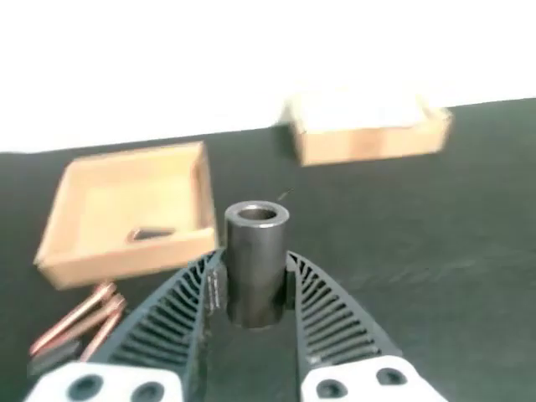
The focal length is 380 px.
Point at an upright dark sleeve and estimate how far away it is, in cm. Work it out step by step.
Pixel: (256, 276)
Endpoints: (257, 201), (259, 327)
Apparent span = √((259 − 257)² + (327 − 201)²) = 126 px
Real span ≈ 4.2 cm
Distance = focal length × real span ÷ apparent span = 380 × 4.2 ÷ 126 = 12.7 cm
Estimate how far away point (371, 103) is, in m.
0.514
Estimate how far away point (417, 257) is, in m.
0.377
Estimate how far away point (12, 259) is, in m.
0.389
